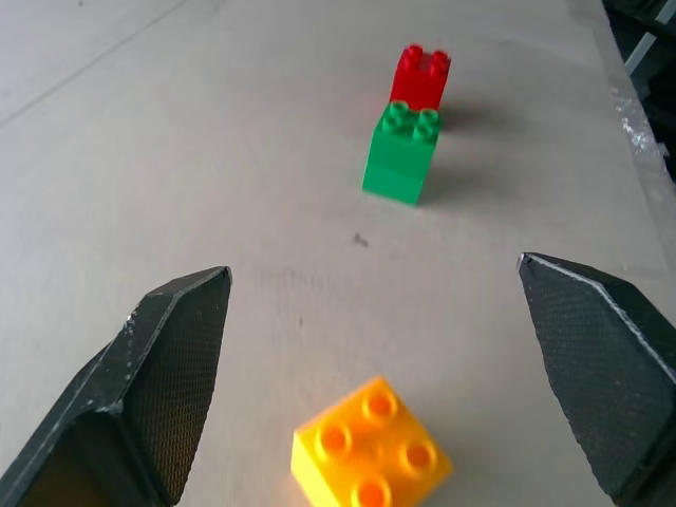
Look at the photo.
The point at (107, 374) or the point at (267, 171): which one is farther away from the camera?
The point at (267, 171).
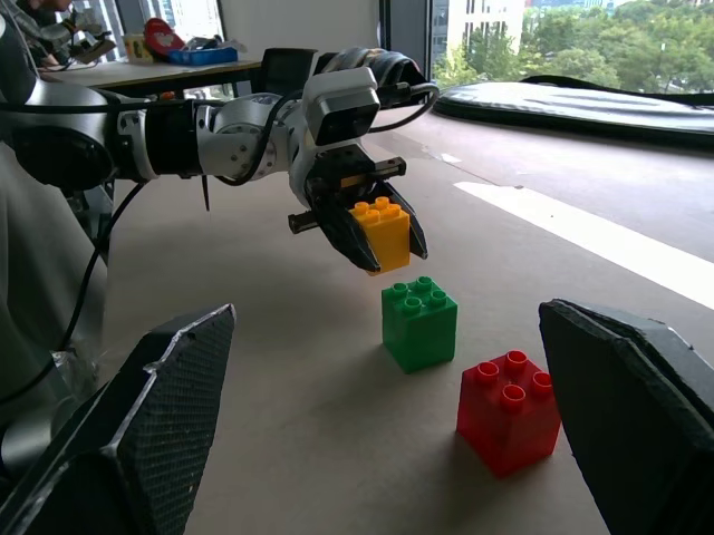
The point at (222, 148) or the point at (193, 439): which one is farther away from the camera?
The point at (222, 148).
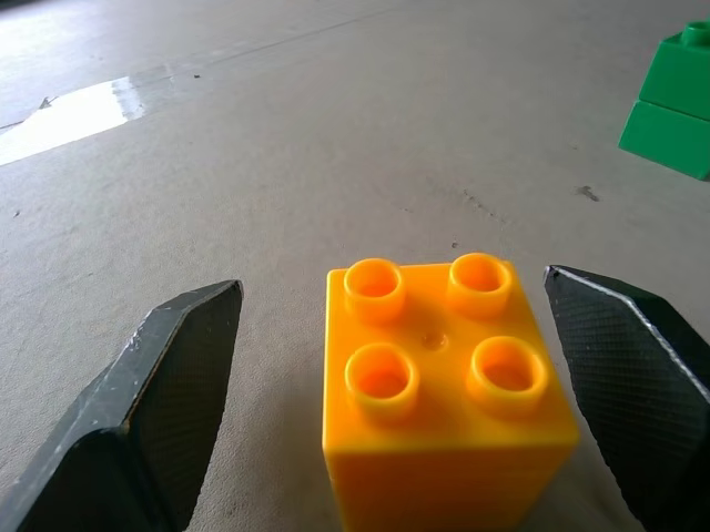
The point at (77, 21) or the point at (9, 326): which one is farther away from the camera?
The point at (77, 21).
